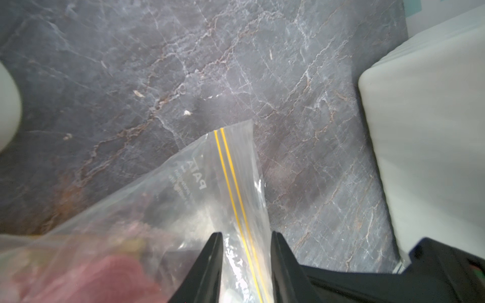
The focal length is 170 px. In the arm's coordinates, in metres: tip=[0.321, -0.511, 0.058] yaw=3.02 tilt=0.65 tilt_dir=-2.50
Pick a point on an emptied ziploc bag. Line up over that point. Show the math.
Emptied ziploc bag: pixel (120, 255)
Going straight down, the gripper lands at: (221, 217)
Error right in the image ~ -0.062 m
Error up in the image ~ -0.007 m
Image right, in the arm's axes = (cos(yaw), sin(yaw)) = (cos(3.02), sin(3.02)) = (-0.993, 0.121)
Image up, in the arm's axes = (-sin(yaw), cos(yaw)) = (-0.121, -0.993)
Move = error right * image right + error up * image up = -0.062 * (-0.993, 0.121) + (-0.007) * (-0.121, -0.993) = (0.062, -0.001) m
New position = tip + move = (0.321, -0.511) + (0.062, -0.001) = (0.383, -0.512) m
Distance to move = sqrt(0.062**2 + (-0.001)**2) = 0.062 m
Lined up already (within 0.02 m)? 0.062 >= 0.02, so no
